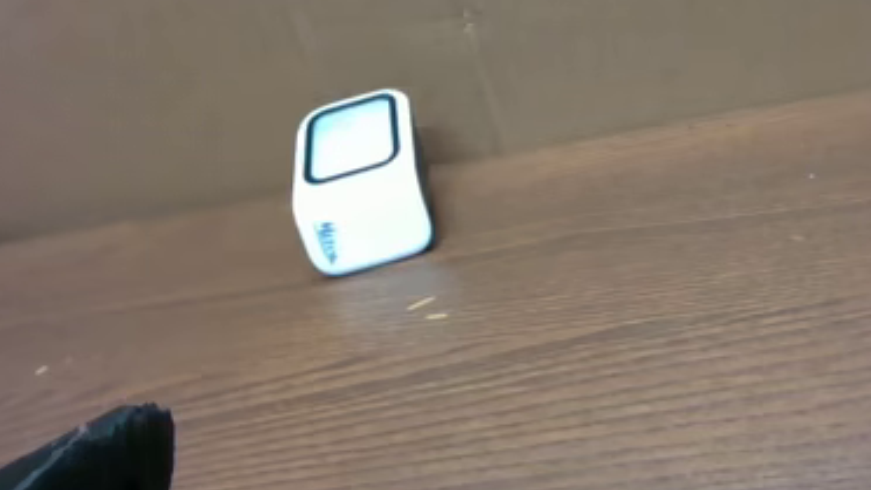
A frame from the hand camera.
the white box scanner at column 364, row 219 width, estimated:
9.2 cm.
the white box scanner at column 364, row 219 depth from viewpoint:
53.1 cm.
